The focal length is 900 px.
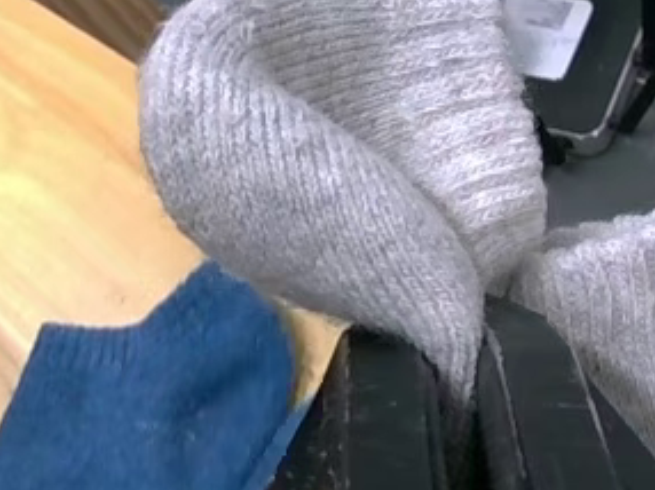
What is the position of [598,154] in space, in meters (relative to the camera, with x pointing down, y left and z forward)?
(-0.097, -0.293, 0.959)

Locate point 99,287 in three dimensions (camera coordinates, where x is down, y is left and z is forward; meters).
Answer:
(0.014, 0.074, 0.298)

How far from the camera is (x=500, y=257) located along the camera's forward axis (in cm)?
10.1

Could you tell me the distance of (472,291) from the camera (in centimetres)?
8.8

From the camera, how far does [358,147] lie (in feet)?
0.29

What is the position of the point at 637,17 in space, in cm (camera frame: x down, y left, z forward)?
(-23.4, -32.0, 91.1)

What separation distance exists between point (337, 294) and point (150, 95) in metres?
0.03

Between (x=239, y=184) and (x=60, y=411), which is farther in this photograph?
(x=60, y=411)

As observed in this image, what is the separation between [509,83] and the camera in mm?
103

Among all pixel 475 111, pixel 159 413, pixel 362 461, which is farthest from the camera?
pixel 159 413

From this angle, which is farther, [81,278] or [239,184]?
[81,278]

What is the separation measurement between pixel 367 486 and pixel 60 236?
0.881 feet

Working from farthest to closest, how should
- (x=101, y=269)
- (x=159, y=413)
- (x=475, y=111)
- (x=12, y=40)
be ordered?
(x=12, y=40) → (x=101, y=269) → (x=159, y=413) → (x=475, y=111)

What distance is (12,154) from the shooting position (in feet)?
1.14

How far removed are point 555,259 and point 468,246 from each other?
11 mm

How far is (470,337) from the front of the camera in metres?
0.09

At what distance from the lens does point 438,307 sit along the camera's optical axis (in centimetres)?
8.4

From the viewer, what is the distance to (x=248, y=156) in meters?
0.08

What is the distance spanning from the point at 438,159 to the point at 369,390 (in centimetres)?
3.4

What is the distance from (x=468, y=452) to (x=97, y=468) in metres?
0.20

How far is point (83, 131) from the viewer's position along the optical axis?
0.34 m

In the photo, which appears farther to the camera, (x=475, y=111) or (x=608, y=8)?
(x=608, y=8)

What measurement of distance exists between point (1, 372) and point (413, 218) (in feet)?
0.81
